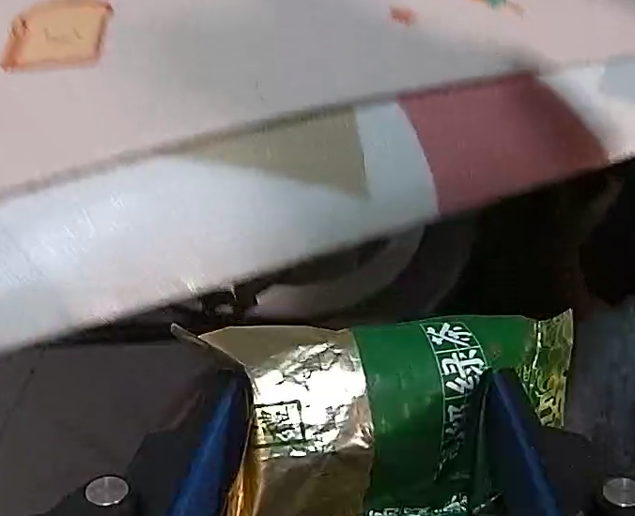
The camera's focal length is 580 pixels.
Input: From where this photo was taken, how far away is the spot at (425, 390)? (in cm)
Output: 11.7 cm.
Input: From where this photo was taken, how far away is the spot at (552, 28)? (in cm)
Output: 24.3 cm.
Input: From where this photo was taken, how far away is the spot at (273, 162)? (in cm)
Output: 17.7 cm.
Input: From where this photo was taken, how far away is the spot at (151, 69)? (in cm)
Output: 18.9 cm.
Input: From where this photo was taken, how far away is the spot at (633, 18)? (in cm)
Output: 26.9 cm.
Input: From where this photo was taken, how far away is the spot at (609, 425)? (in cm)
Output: 34.4 cm.
